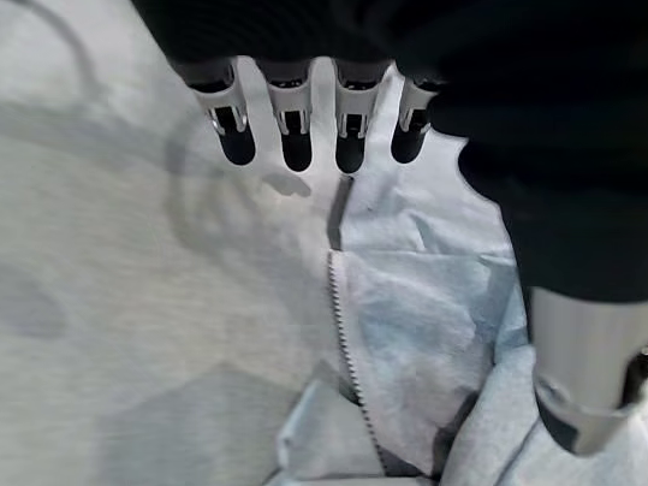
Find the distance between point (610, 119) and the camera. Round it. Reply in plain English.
The image puts point (610, 119) at a depth of 0.05 m.
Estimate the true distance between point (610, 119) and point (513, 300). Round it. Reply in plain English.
Taking depth into account, point (610, 119) and point (513, 300) are 0.20 m apart.
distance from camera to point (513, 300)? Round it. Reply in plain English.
From the lens, point (513, 300) is about 0.22 m away.
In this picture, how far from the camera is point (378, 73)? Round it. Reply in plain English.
From the look of it, point (378, 73) is 0.13 m from the camera.
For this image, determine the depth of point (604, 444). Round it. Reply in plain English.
The distance between the lens and point (604, 444) is 0.09 m.
